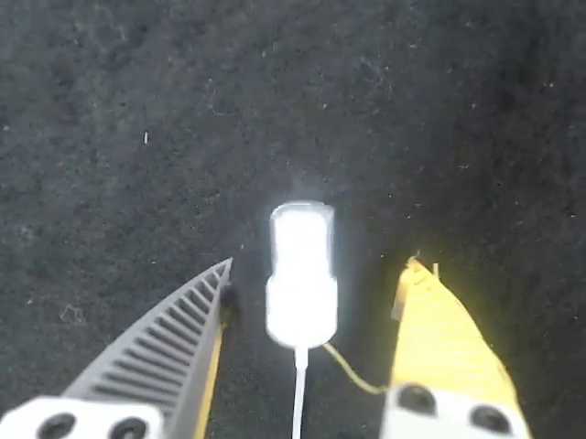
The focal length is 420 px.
What's the z-distance of the spot at pixel (109, 112) from the camera? A rough figure will do.
12 cm
What's the z-distance of the spot at pixel (307, 297) from the camera? A rough figure will do.
12 cm
What's the z-distance of the black table at (138, 110) from the camera? A rough figure will do.
12 cm
What's the z-distance of the spot at pixel (30, 191) from the camera? A rough figure will do.
13 cm
What's the z-distance of the spot at pixel (74, 272) from the camera? A rough figure will do.
14 cm
What's the z-distance of the spot at pixel (61, 324) from the camera? A rough figure will do.
15 cm
